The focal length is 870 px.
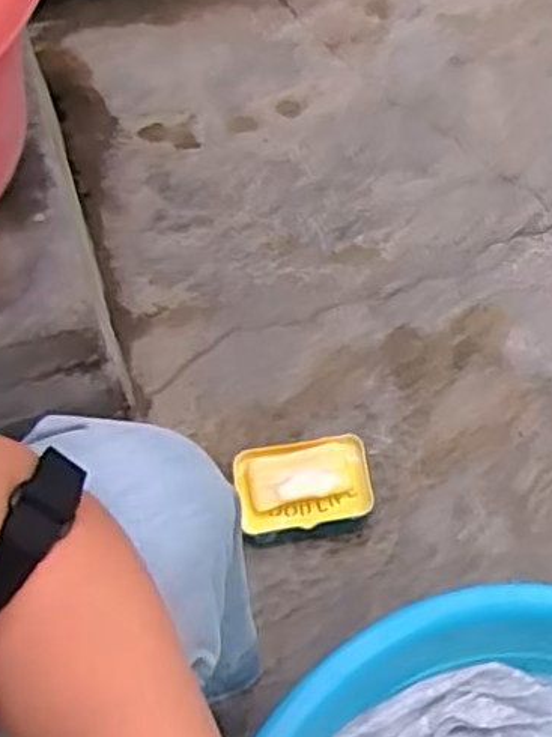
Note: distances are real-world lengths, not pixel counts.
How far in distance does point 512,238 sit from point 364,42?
447 millimetres

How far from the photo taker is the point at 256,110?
4.058ft

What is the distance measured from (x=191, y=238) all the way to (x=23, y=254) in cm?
30.6

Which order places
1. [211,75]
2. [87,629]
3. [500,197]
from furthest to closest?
1. [211,75]
2. [500,197]
3. [87,629]

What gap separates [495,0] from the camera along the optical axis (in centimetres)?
132.6

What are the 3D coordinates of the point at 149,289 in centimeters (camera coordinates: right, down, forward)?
(-14.6, -9.9, 107.4)

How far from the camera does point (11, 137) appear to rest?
0.765 metres

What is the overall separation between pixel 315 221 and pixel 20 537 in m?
0.800

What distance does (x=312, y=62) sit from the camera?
4.209ft

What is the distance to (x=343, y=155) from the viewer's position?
118.1cm

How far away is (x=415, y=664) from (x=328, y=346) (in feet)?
1.359

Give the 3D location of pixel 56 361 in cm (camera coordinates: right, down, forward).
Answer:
(-20.0, -1.0, 86.0)

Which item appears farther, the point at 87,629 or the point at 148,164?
the point at 148,164

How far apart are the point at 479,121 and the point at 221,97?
0.375 metres

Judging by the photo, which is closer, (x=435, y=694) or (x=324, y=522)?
(x=435, y=694)

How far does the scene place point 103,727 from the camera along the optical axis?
378mm

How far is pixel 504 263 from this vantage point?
105.2cm

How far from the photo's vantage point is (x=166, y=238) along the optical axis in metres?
1.127

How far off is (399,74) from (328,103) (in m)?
0.120

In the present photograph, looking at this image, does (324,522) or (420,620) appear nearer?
(420,620)

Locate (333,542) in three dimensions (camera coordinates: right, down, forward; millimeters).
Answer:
(62, 172, 892)

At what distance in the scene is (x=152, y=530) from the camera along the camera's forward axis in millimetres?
454

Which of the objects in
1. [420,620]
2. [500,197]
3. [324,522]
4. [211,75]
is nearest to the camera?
[420,620]
